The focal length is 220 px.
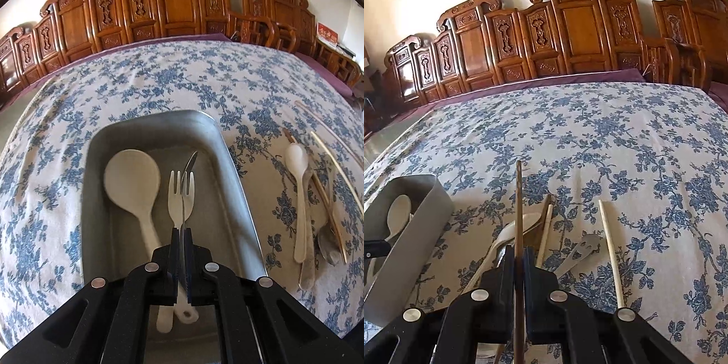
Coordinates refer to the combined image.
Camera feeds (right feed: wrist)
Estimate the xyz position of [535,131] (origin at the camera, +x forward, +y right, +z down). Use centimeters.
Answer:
(41.6, -1.9, -9.9)

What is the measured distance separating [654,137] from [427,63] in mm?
1701

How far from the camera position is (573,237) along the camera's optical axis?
0.724 ft

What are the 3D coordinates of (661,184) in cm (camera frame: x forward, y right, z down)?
(25.5, 15.1, 0.1)

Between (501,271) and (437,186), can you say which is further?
(437,186)

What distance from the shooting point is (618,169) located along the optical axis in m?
0.289

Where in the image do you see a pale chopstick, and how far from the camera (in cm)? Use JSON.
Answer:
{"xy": [611, 250], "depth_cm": 19.8}

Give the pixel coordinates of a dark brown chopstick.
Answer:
(518, 201)

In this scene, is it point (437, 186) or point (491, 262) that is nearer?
point (491, 262)

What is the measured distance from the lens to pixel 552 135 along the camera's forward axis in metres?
0.389

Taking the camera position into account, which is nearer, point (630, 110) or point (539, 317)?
point (539, 317)

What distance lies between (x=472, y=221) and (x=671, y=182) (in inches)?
10.48

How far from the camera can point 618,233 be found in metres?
0.215

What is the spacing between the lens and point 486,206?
27.9cm

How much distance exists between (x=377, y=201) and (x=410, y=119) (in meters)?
0.686

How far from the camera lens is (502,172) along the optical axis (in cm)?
33.2

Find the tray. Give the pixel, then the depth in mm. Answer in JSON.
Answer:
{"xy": [424, 223], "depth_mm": 225}

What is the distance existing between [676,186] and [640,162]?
0.067 m

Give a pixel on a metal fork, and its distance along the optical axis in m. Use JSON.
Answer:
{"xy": [585, 250], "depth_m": 0.206}

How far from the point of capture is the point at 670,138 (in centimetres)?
32.7

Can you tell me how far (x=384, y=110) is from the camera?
4.917ft
